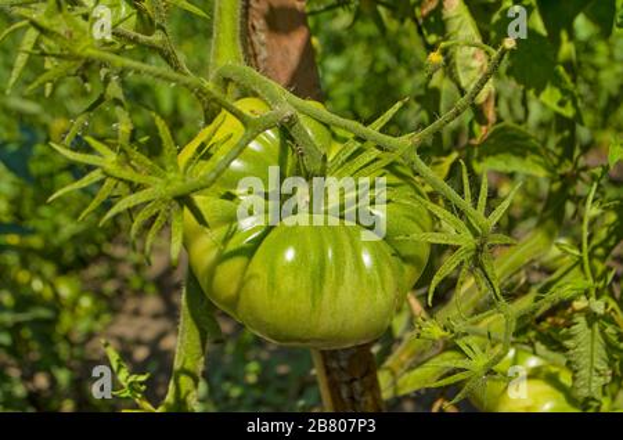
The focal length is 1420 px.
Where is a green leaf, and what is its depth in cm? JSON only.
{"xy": [587, 359], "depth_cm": 62.7}
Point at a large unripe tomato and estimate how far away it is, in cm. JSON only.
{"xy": [299, 256], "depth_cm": 54.2}
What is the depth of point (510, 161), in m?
0.658
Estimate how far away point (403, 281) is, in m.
0.569
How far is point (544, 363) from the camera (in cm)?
71.1
